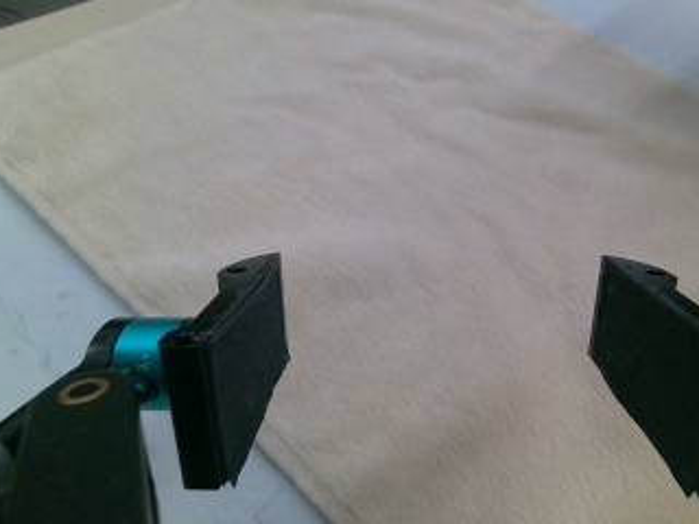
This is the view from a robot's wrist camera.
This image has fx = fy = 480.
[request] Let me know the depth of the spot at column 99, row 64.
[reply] 28.5 centimetres.
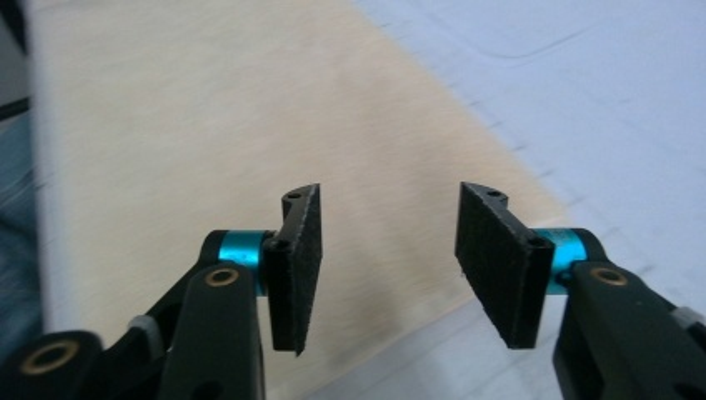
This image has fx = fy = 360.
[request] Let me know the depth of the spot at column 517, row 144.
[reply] 19.2 centimetres.
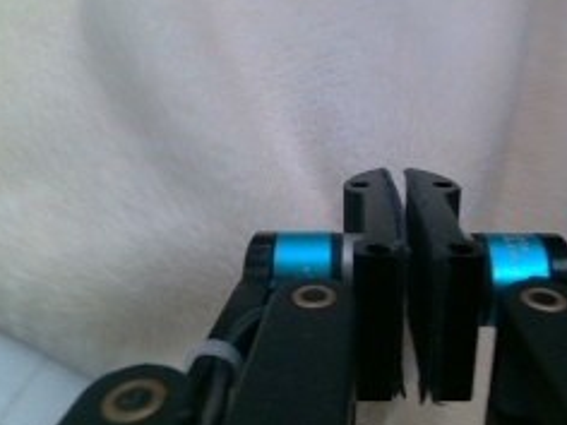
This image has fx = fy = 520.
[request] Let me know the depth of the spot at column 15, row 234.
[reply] 18.0 centimetres.
